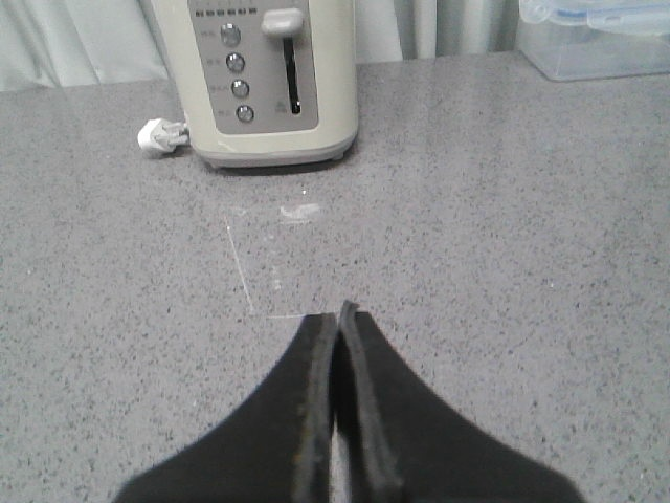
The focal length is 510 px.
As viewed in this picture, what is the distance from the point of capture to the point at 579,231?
36.6 centimetres

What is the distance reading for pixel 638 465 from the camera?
23.5 cm

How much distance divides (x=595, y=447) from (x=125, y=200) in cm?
37.9

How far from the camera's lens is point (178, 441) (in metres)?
0.260

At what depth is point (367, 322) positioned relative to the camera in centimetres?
11.3

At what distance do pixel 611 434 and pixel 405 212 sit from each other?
0.202 metres

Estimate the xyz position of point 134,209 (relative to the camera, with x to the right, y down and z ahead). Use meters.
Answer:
(-0.166, -0.016, 0.426)

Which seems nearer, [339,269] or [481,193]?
[339,269]

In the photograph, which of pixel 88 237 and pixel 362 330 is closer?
pixel 362 330

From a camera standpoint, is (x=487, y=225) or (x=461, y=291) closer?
(x=461, y=291)

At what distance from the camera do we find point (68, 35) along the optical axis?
617 millimetres

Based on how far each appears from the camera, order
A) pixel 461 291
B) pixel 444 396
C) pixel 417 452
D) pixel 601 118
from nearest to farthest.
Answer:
pixel 417 452
pixel 444 396
pixel 461 291
pixel 601 118

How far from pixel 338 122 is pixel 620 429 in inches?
11.38

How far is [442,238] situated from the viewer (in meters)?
0.370

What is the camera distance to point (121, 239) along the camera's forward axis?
394mm

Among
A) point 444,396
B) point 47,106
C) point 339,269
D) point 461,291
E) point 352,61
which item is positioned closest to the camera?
point 444,396

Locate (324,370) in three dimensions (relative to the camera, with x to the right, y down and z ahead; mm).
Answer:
(-2, 26, 93)

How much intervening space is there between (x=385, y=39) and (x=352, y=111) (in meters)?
0.241

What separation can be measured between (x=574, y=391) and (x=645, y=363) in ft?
0.151

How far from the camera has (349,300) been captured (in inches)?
12.93

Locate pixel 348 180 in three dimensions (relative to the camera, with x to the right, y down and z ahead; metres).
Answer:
(0.010, -0.041, 0.438)

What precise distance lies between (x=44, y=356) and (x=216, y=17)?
248 mm

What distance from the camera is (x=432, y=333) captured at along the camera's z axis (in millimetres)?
302
